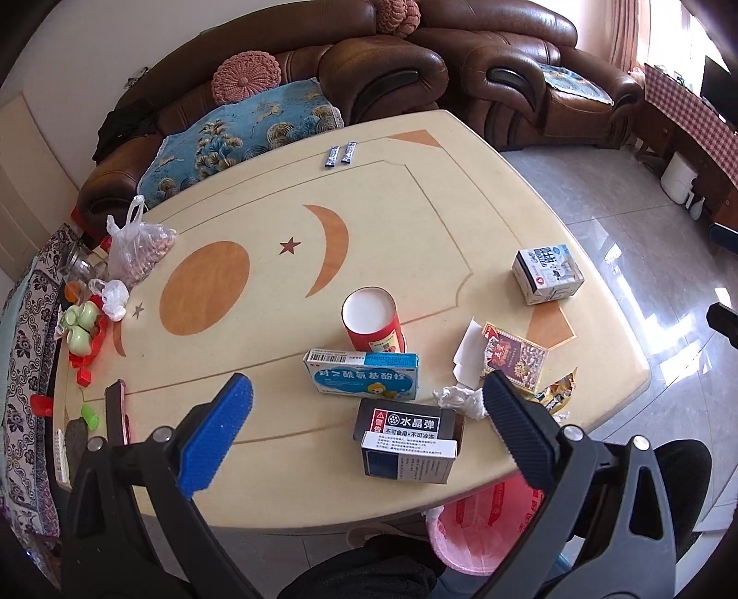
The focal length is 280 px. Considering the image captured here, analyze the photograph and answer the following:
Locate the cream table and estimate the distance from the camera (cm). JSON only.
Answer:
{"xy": [415, 221], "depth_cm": 43.5}

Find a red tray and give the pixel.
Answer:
[97, 345]

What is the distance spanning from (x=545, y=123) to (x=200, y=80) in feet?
6.070

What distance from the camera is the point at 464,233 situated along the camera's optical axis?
41.1cm

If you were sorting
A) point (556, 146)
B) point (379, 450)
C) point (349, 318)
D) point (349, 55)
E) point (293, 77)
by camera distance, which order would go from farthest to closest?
point (556, 146) → point (293, 77) → point (349, 55) → point (349, 318) → point (379, 450)

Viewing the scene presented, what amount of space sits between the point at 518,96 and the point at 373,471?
1.484 m

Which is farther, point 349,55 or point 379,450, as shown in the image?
point 349,55

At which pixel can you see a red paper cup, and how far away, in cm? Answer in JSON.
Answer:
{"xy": [372, 320], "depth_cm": 26.3}

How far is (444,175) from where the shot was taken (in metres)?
0.488

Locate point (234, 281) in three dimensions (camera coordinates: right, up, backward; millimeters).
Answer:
(-221, 24, -429)

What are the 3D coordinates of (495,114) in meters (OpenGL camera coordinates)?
(0.595, 0.860, -1.036)

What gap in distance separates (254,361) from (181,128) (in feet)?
5.074

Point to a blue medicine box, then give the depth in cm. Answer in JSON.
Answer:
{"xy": [365, 378], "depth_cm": 27.7}

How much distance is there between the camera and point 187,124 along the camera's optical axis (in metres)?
1.104

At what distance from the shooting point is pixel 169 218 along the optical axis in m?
0.583

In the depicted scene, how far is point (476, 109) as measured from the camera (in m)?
1.009

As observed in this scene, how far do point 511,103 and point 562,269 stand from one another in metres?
1.170

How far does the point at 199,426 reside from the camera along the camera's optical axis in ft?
0.236

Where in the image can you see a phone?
(116, 410)

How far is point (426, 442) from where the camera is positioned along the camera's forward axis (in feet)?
0.743

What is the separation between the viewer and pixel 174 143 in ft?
3.283

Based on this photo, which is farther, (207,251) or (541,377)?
(207,251)
